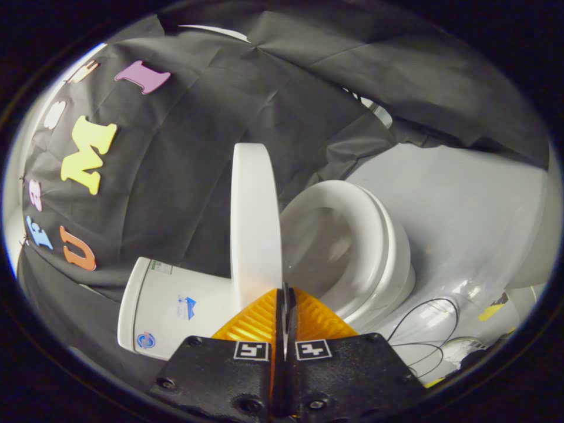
In terms of distance to the camera, which is greater: the cistern located at (168, 311) or the surface at (160, 271)? Format: JSON
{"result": "surface at (160, 271)"}
Does the surface at (316, 315) sit beyond the 60 mm mark from the camera? Format: JSON
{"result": true}
Straight-line distance, the surface at (206, 200) to the cistern located at (168, 311) (mm)? Format: JSON
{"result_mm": 699}
